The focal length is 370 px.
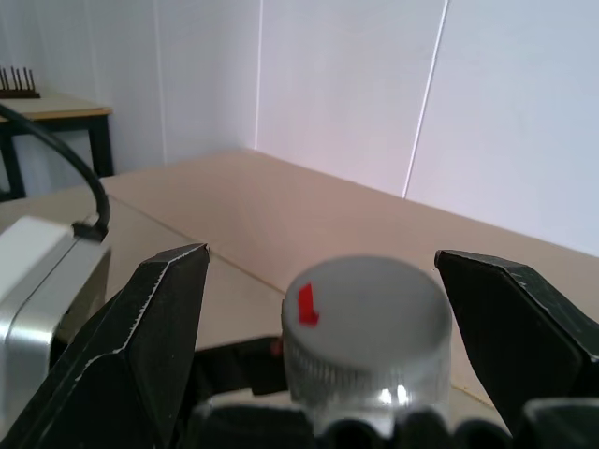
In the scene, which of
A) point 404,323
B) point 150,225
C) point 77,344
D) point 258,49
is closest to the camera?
point 77,344

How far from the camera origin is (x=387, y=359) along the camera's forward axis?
0.085 m

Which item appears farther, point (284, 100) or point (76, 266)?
point (284, 100)

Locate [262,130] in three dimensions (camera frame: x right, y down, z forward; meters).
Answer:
(-0.080, -0.227, 0.904)

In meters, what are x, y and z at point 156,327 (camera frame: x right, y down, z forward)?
(-0.025, 0.019, 0.066)

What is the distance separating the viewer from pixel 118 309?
64 mm

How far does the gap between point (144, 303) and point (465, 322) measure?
70mm

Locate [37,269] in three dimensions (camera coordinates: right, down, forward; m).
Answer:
(-0.074, 0.013, 0.106)

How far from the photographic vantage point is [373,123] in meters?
0.748

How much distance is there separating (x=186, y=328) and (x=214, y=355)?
72 millimetres

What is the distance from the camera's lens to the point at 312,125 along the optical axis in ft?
2.712

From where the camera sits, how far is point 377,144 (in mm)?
757

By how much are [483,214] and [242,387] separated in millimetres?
648

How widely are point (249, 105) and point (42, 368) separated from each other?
0.871m

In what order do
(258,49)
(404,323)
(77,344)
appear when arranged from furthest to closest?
(258,49) → (404,323) → (77,344)

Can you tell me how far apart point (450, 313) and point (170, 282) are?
0.069m

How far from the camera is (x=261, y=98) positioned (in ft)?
2.884

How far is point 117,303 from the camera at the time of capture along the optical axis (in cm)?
6.5

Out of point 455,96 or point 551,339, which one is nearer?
point 551,339

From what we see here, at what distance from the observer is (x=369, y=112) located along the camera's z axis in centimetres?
74.7

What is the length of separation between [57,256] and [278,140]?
802 millimetres

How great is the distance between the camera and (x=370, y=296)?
100mm

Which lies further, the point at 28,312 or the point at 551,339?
the point at 28,312
